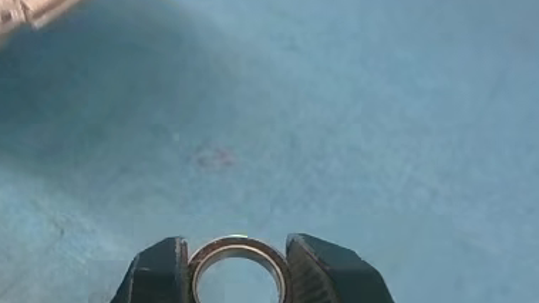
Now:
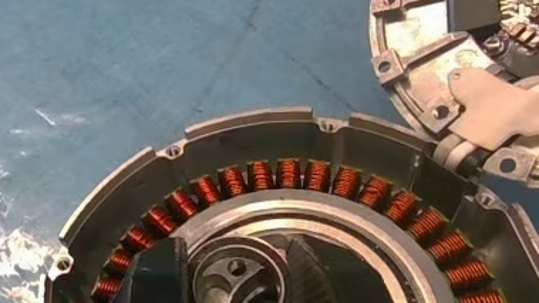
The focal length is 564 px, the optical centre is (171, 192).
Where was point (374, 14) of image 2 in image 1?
out of view
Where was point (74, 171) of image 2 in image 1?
out of view
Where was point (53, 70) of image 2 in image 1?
out of view
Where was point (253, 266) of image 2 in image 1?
out of view
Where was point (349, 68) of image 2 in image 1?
out of view
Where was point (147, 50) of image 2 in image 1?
out of view
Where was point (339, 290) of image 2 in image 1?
on the gripper
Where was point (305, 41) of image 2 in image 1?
out of view
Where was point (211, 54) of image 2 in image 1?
out of view
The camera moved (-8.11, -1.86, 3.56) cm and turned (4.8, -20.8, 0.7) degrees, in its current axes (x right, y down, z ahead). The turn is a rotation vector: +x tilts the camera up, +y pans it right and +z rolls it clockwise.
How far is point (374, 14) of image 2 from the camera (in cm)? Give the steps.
In image 1: out of view, so can't triangulate
Depth ≈ 13.2 cm
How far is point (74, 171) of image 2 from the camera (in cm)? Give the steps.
In image 1: out of view, so can't triangulate
Depth ≈ 17.8 cm
